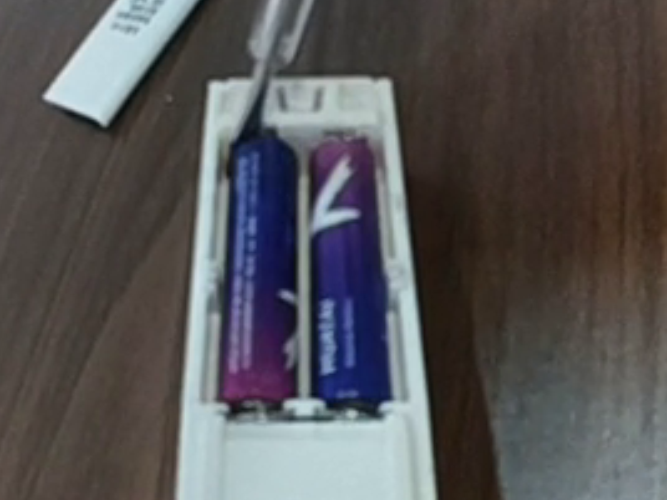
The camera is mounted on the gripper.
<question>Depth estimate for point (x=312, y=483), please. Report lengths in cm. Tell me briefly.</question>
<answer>It's about 9.0 cm away.</answer>
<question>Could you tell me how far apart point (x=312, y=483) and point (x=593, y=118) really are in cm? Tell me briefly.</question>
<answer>They're about 7.7 cm apart.</answer>
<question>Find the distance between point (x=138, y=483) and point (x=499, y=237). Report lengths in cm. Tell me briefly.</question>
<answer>Around 7.5 cm.</answer>
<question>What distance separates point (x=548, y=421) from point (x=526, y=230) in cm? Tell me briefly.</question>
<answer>The distance is about 3.1 cm.</answer>
